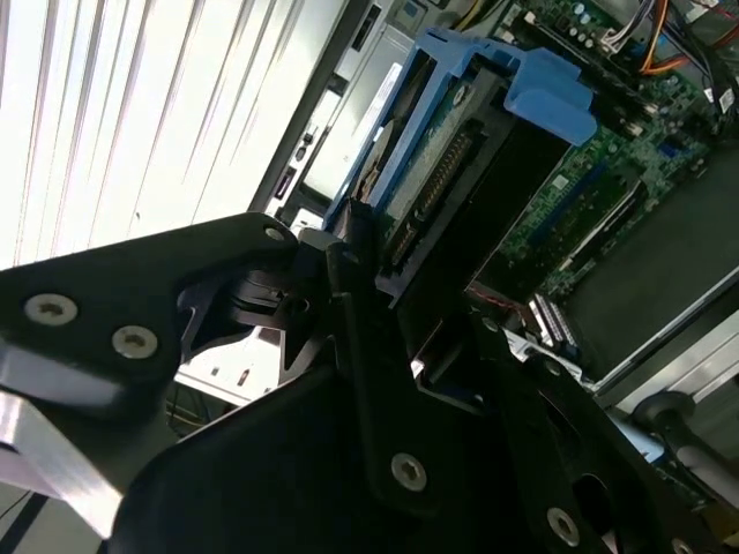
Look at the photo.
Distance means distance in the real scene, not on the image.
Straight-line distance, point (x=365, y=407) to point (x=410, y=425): 0.8 centimetres.
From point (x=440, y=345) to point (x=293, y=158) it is 21.9 centimetres.
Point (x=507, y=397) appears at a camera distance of 9.0 centimetres.
